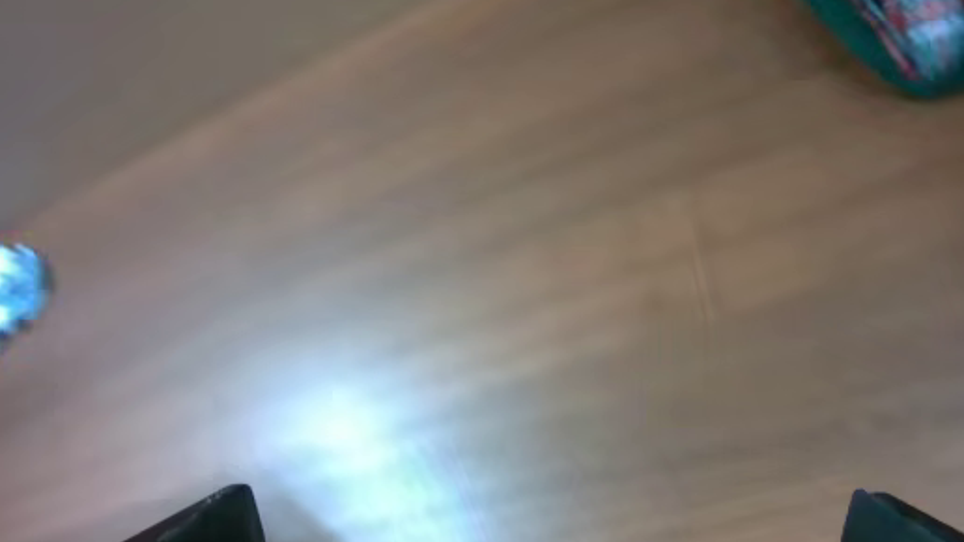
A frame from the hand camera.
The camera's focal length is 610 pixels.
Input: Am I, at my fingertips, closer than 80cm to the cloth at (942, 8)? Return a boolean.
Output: True
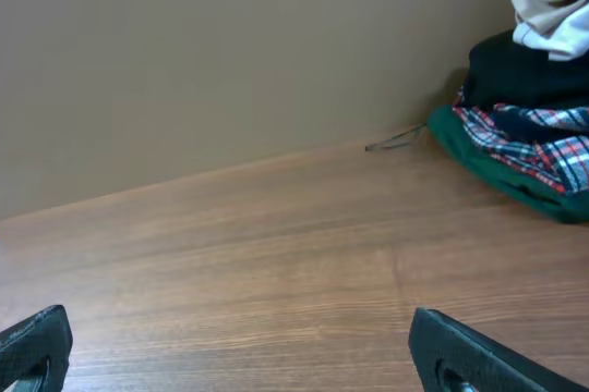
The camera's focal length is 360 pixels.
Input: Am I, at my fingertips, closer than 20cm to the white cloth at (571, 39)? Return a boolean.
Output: False
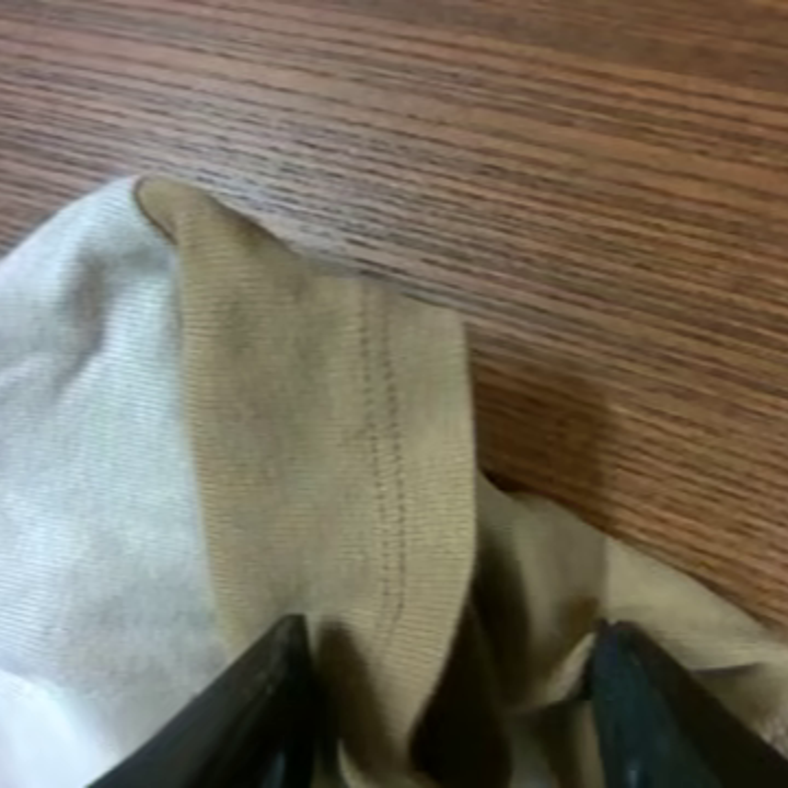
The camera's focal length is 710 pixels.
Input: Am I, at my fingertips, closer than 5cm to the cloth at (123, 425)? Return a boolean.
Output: False
